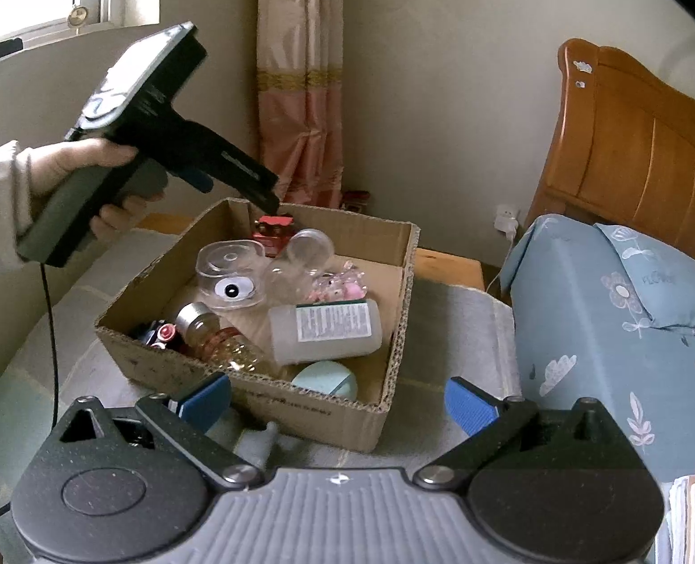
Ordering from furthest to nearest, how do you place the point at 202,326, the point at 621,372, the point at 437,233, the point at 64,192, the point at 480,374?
the point at 437,233 > the point at 621,372 > the point at 480,374 > the point at 202,326 > the point at 64,192

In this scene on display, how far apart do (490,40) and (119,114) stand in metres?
1.132

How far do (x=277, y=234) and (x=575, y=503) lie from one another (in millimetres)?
378

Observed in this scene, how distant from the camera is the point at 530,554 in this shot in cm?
3.0

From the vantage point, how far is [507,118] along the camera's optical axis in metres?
0.950

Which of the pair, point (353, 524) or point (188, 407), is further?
point (188, 407)

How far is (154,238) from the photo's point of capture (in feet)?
1.484

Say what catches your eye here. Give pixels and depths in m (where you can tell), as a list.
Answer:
- white labelled bottle (326,326): 0.246 m
- teal round case (326,380): 0.255 m
- open cardboard box (397,307)
- clear round lid (229,269)
- amber bottle (216,338): 0.255 m
- blue sheet (619,341): 0.510 m

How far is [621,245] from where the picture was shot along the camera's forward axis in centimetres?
72.3

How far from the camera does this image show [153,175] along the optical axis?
19.0 cm

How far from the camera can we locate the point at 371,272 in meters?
0.408

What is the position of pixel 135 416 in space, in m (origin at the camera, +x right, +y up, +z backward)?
(-0.058, -0.036, -0.073)

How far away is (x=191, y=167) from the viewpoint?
0.203m

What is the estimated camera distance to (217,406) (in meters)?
0.111

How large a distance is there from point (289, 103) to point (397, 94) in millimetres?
420

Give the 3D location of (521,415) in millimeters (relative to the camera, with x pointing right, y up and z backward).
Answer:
(48, -36, -78)

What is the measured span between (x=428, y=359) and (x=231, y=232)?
0.988ft

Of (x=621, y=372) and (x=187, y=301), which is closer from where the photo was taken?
(x=187, y=301)
